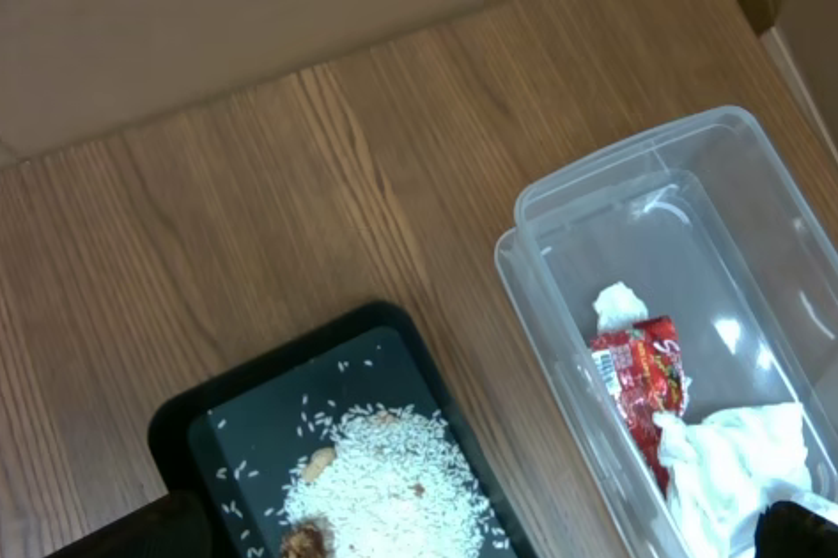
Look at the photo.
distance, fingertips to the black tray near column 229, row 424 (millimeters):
359
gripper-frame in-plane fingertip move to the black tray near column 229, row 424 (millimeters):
181 to the left, 170 down
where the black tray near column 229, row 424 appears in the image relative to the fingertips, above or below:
above
